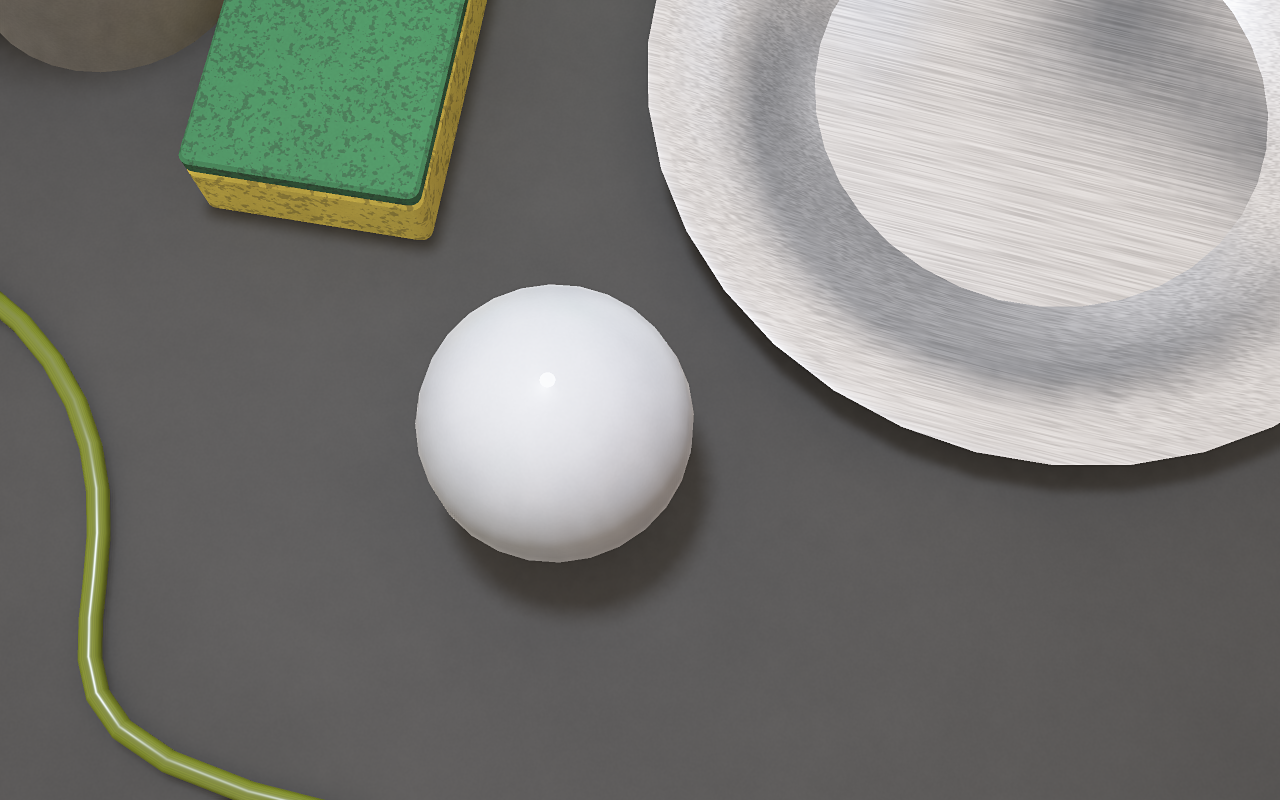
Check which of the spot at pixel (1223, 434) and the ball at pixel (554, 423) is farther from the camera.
spot at pixel (1223, 434)
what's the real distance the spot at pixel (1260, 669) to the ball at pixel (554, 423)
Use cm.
19.3
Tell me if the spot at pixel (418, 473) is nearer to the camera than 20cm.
No
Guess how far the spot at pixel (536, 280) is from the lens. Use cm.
39.4
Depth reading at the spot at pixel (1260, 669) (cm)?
36.2
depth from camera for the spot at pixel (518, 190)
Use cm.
40.2
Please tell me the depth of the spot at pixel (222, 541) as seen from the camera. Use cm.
37.1
